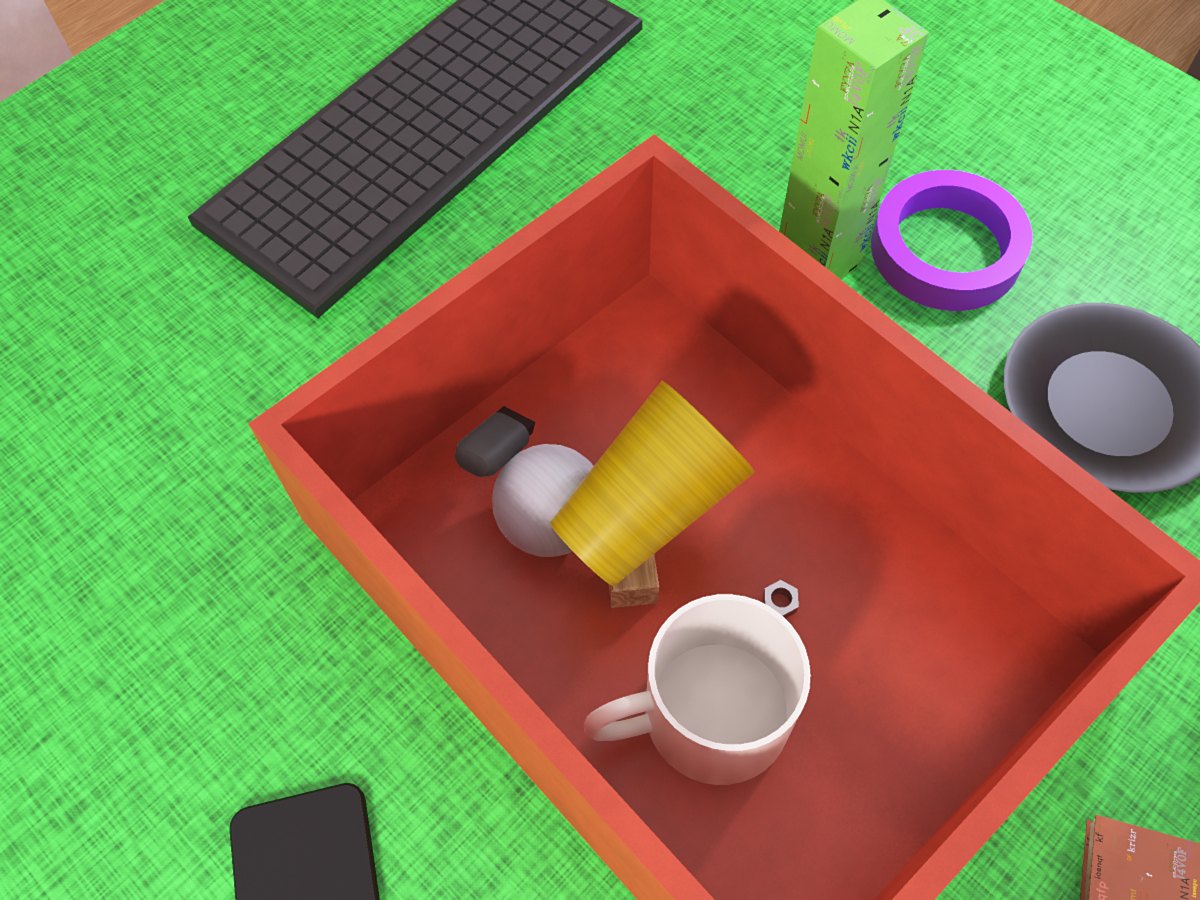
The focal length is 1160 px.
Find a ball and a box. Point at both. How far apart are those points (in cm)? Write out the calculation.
Ball: at (537, 496), depth ≈ 65.3 cm
Box: at (850, 130), depth ≈ 66.4 cm
Difference in the image plane ≈ 27.5 cm
Depth difference = 66.4 - 65.3 = 1.1 cm
Straight-line distance = √(difference in the image plane² + depth difference²) = √(27.5² + 1.1²) = 27.5 cm
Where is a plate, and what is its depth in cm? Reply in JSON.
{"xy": [1111, 393], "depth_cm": 75.3}
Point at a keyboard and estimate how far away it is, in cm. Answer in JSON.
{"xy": [407, 140], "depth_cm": 85.0}
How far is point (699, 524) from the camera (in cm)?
71.3
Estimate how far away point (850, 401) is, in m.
0.706
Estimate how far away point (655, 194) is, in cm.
73.1
